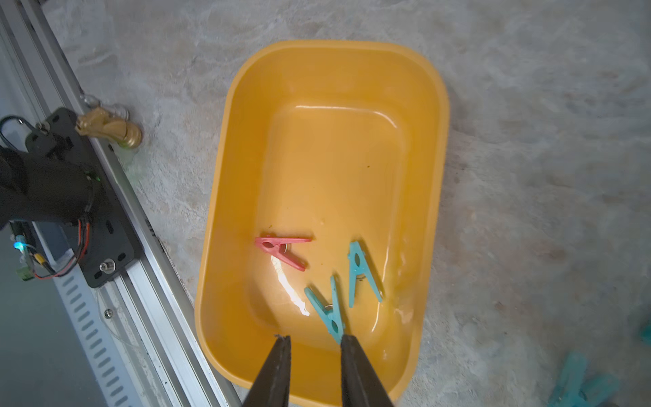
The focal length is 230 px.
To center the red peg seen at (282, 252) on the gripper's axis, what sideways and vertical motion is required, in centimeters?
3.5 cm left, 4.5 cm down
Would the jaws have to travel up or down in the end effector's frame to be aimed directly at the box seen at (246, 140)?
up
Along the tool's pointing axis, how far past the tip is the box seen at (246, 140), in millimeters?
about 165 mm
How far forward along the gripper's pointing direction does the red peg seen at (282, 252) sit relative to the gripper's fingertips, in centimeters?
about 12.6 cm
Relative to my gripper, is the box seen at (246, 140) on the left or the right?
left
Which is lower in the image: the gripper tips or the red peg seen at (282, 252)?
the gripper tips
